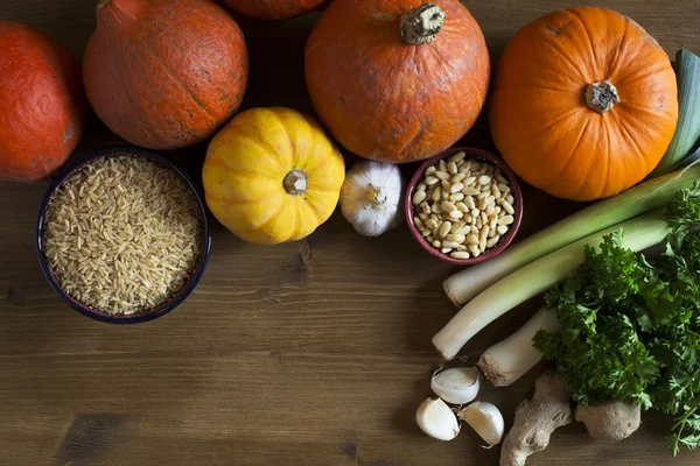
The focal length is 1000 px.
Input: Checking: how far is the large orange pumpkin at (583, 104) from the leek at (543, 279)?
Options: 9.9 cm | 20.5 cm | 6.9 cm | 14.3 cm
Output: 14.3 cm
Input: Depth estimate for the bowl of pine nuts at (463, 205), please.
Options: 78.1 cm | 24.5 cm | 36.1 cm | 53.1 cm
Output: 78.1 cm
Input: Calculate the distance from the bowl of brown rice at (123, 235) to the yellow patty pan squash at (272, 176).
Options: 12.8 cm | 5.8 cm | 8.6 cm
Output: 12.8 cm
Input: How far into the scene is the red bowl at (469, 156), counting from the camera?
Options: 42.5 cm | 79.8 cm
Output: 79.8 cm
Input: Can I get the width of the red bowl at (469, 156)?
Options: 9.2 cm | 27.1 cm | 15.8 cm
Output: 9.2 cm
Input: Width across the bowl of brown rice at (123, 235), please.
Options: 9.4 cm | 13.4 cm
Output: 13.4 cm
